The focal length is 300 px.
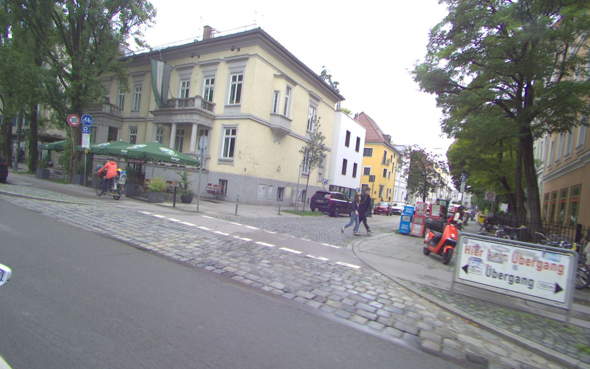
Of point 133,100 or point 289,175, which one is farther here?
point 133,100

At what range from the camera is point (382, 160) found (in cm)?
4743

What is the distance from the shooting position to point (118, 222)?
815 centimetres

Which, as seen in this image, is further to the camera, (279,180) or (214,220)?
(279,180)

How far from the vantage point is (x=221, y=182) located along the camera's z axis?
2149cm

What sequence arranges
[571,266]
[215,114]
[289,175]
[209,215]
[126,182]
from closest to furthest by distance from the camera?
[571,266], [209,215], [126,182], [215,114], [289,175]

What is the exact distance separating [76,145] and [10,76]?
5.09m

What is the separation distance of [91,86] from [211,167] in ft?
27.6

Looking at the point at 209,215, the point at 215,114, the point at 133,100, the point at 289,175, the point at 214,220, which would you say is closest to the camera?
the point at 214,220

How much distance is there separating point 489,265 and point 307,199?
76.3 feet

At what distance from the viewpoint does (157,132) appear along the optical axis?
23207 millimetres

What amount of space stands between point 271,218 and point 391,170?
4309 cm

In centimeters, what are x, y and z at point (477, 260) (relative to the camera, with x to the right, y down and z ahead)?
(292, 106, 490)

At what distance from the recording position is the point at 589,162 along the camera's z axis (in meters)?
15.9

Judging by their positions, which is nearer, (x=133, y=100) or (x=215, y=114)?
(x=215, y=114)

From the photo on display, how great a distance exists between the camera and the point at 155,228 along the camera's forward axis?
7820 mm

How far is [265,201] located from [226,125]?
5.88 meters

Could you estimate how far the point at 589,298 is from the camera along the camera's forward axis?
6.13 m

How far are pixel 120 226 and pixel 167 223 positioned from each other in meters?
1.36

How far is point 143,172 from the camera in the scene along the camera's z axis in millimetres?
26102

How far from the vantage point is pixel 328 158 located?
3095 centimetres

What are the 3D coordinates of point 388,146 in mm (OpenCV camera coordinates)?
(14845, -7111, 48691)

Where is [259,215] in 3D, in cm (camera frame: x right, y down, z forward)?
(-180, 105, 1464)
